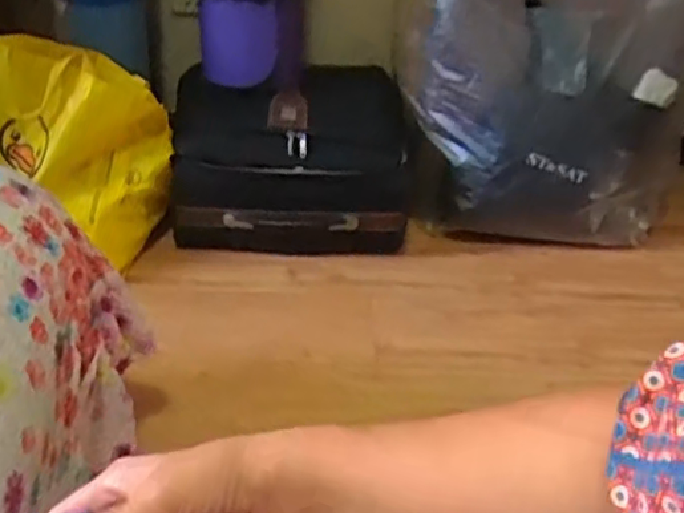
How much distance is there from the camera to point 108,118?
4.329ft

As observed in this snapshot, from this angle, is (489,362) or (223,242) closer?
(489,362)

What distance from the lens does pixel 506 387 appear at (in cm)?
124.2

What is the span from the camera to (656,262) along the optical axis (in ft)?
5.042

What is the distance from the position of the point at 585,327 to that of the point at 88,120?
0.924 m

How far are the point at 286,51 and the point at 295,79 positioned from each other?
51 millimetres

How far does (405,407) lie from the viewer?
1.200 meters

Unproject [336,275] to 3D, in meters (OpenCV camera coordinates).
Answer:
(-0.010, 0.035, 1.403)

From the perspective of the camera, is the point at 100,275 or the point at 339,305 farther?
the point at 339,305

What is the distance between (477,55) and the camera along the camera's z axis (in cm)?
142.7

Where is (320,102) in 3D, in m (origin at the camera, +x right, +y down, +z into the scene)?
(-0.038, -0.275, 1.397)

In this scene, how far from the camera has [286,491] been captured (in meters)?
0.413

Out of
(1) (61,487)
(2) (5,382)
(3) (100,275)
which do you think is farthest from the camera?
(3) (100,275)

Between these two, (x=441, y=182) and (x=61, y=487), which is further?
(x=441, y=182)

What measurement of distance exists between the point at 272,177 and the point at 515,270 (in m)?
0.498

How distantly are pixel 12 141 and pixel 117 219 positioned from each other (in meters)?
0.229

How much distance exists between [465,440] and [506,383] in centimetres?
85.1

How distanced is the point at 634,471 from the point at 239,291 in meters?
1.005

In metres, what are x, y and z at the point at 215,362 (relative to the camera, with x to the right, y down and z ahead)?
(-0.198, 0.165, 1.208)

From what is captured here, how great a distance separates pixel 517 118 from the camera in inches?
59.18

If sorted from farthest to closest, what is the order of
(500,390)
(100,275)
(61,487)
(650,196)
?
(650,196)
(500,390)
(100,275)
(61,487)

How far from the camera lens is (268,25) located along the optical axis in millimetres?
1454

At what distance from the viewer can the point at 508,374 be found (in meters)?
1.277
